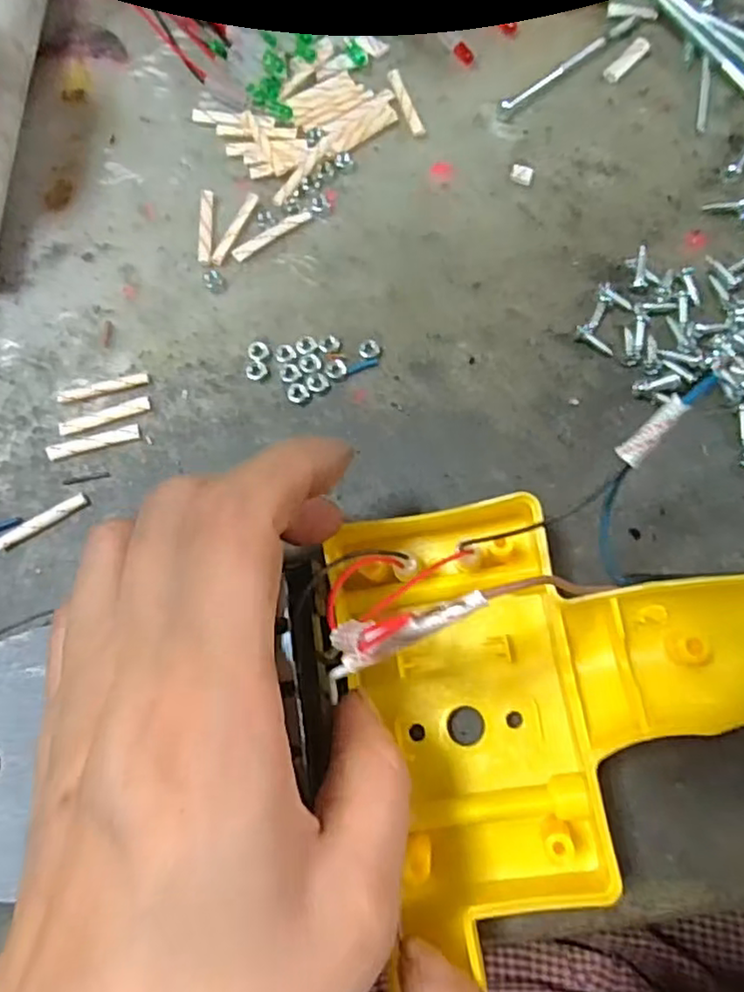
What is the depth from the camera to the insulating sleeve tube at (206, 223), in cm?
23.6
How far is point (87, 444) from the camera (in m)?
0.212
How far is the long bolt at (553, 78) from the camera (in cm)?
25.0
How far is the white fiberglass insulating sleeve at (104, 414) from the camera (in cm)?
21.7
